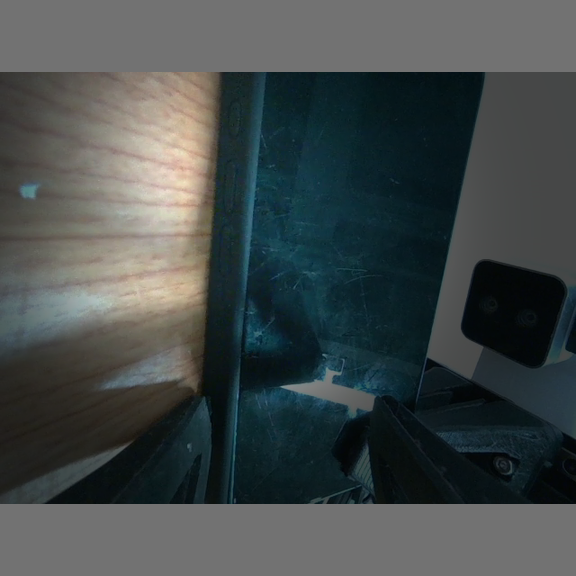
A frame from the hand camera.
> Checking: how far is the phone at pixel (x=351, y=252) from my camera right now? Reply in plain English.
Seen from the camera, the phone at pixel (x=351, y=252) lies at a depth of 9.7 centimetres.
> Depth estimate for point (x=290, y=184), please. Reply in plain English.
Along the camera's viewing axis, point (x=290, y=184) is 8.2 centimetres out.
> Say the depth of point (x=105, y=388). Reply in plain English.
Measured from the camera, point (x=105, y=388) is 6.8 centimetres away.
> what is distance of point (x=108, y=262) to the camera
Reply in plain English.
From the lens, point (x=108, y=262) is about 6.2 centimetres away.
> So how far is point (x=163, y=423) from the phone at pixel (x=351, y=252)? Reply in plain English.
The vector from point (x=163, y=423) to the phone at pixel (x=351, y=252) has a length of 6.3 centimetres.
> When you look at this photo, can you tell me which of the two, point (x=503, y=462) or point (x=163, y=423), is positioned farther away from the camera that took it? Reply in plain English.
Of point (x=503, y=462) and point (x=163, y=423), the one farther from the camera is point (x=503, y=462).
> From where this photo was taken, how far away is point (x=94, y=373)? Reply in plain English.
The camera is separated from point (x=94, y=373) by 6.5 centimetres.
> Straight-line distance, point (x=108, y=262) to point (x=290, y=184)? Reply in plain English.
Measured point to point, point (x=108, y=262) and point (x=290, y=184) are 4.3 centimetres apart.
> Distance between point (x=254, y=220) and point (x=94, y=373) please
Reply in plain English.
From point (x=254, y=220) to point (x=94, y=373) it is 4.5 centimetres.
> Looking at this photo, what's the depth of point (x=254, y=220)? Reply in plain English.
The image puts point (x=254, y=220) at a depth of 8.0 centimetres.
